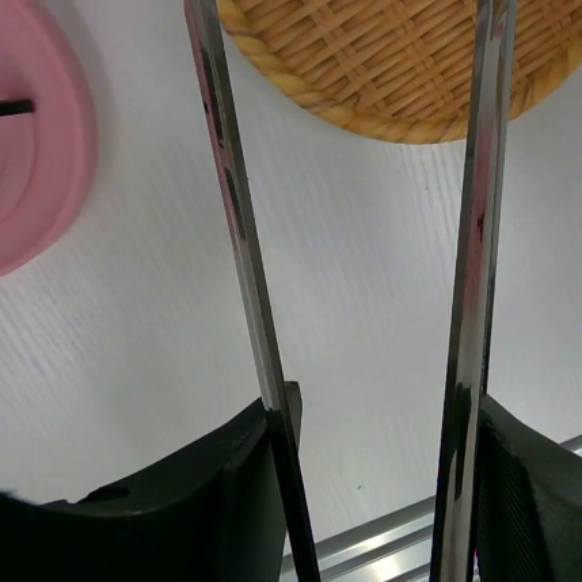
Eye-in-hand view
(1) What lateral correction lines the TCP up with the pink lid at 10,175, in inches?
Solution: About 5.1 inches left.
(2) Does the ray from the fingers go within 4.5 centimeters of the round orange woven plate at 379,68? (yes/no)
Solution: Yes.
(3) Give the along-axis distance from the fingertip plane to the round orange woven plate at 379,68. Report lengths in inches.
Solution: 5.0 inches ahead.
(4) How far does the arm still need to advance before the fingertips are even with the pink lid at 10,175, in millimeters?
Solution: 78 millimeters more.
